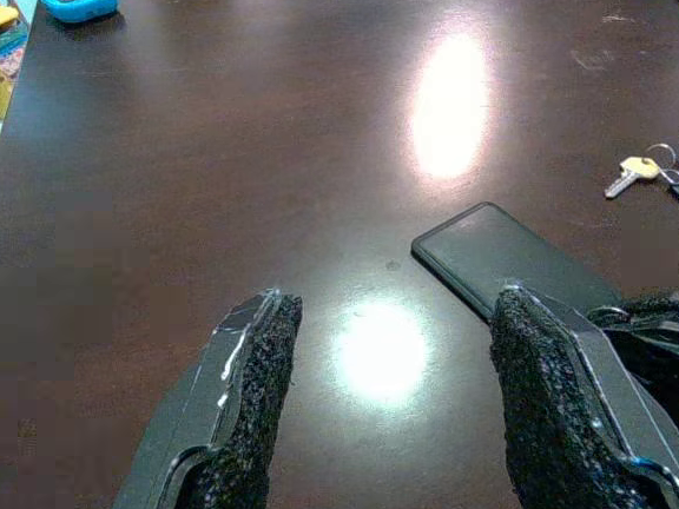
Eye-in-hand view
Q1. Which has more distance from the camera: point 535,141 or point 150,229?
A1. Point 535,141.

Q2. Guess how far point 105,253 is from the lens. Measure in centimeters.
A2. 26.8 centimetres.

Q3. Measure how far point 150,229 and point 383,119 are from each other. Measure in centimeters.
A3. 17.9 centimetres.

